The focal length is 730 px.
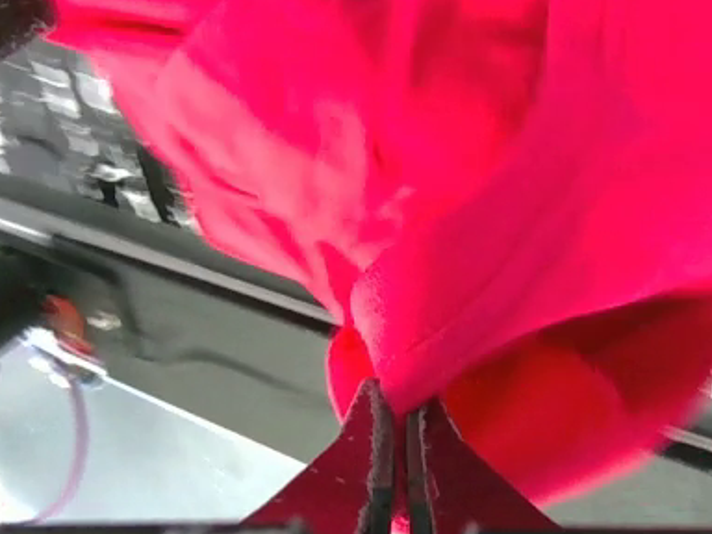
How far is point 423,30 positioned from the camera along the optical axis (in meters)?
0.240

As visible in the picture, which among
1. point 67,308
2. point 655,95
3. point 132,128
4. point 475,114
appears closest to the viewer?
point 655,95

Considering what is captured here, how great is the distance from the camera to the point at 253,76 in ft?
0.811

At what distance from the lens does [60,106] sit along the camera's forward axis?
441mm

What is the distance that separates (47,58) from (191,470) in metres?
0.330

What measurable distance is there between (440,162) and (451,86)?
25 millimetres

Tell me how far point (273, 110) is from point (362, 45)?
0.037 m

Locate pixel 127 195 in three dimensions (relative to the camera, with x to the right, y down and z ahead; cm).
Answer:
(-13.7, -4.3, 45.1)

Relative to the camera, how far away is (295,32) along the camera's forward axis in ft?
0.793

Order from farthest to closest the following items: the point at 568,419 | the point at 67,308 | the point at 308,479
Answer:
1. the point at 67,308
2. the point at 568,419
3. the point at 308,479

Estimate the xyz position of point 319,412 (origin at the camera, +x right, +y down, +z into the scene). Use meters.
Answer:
(-0.022, 0.091, 0.455)

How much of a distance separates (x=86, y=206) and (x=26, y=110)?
0.067 m

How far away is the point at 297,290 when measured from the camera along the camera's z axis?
41.7 centimetres

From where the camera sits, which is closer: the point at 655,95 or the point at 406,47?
the point at 655,95

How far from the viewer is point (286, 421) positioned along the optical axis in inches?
18.87

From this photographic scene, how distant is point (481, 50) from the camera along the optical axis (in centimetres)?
23.9

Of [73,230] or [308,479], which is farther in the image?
[73,230]

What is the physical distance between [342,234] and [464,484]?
0.624 feet

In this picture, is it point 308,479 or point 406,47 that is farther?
point 406,47

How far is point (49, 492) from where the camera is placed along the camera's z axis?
31.93 inches

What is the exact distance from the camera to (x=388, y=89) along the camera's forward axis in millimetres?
240

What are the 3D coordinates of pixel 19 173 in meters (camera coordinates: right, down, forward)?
(-0.224, -0.062, 0.504)

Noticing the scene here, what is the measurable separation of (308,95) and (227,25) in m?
0.034
